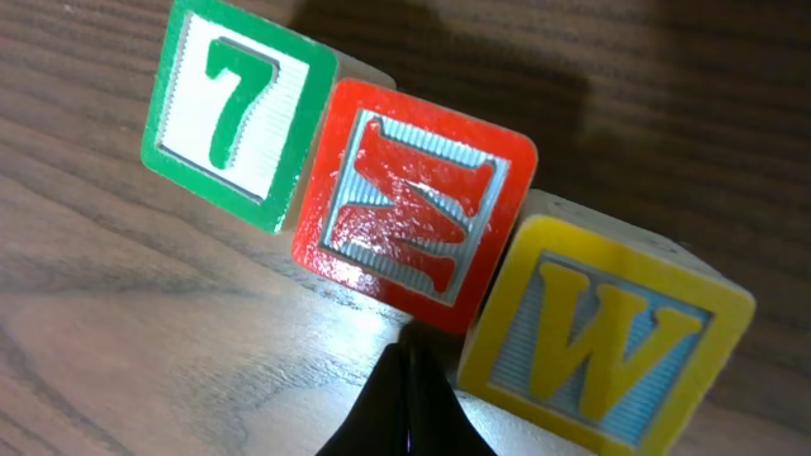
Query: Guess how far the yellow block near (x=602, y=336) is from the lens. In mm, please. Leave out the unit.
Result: 55
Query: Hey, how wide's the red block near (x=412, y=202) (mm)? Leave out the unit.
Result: 30
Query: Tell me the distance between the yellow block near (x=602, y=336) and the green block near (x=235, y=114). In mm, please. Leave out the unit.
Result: 62
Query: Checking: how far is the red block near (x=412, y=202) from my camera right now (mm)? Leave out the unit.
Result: 59
